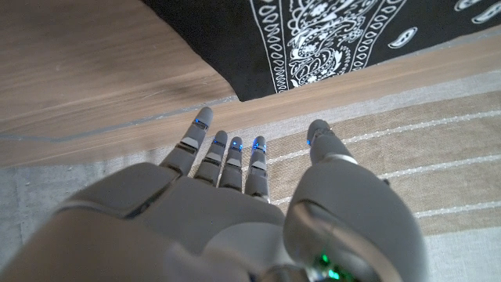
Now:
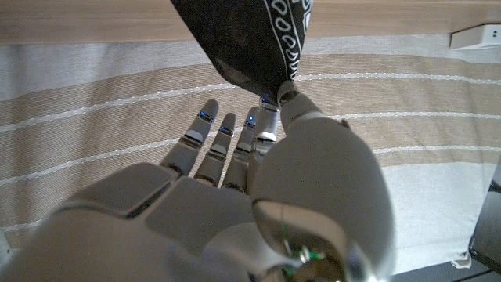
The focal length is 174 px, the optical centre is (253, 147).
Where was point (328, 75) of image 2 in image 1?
[397, 129]
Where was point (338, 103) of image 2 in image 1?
[417, 154]
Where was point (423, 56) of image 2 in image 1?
out of view
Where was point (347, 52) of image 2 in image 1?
[414, 104]
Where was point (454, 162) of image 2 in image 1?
out of view
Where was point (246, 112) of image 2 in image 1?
hidden
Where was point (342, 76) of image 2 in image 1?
[414, 127]
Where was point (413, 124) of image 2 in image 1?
out of view
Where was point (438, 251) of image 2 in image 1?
out of view
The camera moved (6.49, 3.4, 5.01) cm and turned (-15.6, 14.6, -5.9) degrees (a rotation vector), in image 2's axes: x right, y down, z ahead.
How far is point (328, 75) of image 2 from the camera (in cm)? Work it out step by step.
Match in image 1: (397, 129)
Lens distortion: small, but non-square pixels can throw off triangulation
Estimated depth ≈ 48.6 cm
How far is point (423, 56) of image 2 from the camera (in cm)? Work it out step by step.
Match in image 1: out of view, so can't triangulate
Estimated depth ≈ 53.2 cm
